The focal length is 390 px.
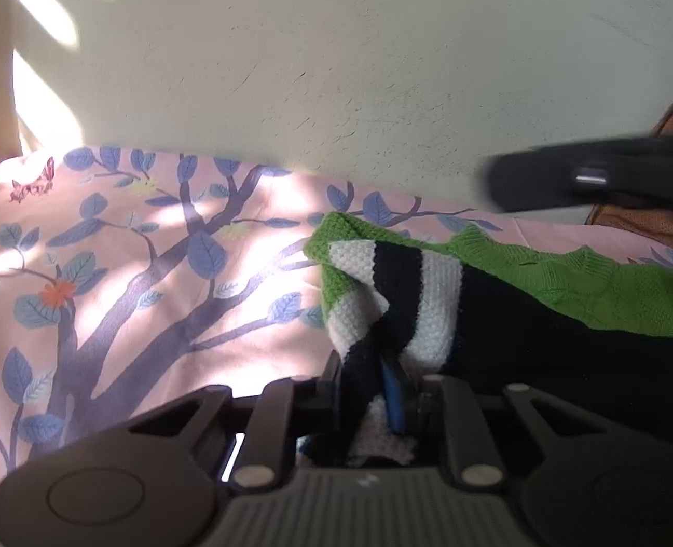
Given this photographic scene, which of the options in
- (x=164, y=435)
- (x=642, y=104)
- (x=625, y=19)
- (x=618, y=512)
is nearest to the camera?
(x=618, y=512)

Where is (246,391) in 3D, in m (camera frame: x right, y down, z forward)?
(-0.040, 0.051, 0.160)

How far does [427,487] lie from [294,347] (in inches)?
5.23

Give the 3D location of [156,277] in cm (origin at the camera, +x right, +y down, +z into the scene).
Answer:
(-10.8, 0.2, 21.5)

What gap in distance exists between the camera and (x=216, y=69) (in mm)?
288

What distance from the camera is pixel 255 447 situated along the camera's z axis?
0.228 feet

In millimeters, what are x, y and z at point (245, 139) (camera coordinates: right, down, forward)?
(-83, -119, 328)

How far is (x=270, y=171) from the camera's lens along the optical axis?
0.336 m

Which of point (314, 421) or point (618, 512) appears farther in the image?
point (314, 421)

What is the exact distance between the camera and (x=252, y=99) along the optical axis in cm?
30.6

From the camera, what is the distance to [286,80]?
0.297 meters

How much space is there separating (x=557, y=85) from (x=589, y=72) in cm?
4.0

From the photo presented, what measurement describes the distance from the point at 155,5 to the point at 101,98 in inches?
4.04

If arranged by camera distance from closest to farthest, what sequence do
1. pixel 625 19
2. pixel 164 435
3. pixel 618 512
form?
pixel 618 512 < pixel 164 435 < pixel 625 19

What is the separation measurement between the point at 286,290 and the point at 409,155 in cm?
19.0

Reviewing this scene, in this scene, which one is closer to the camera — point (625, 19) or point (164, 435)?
point (164, 435)

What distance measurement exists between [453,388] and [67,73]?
16.19 inches

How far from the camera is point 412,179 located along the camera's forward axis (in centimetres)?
35.2

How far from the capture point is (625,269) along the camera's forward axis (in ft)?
0.883

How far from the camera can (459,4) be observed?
9.90 inches

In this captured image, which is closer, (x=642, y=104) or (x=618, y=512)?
(x=618, y=512)

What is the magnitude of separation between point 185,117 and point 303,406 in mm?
308

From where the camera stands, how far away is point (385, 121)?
0.319 metres
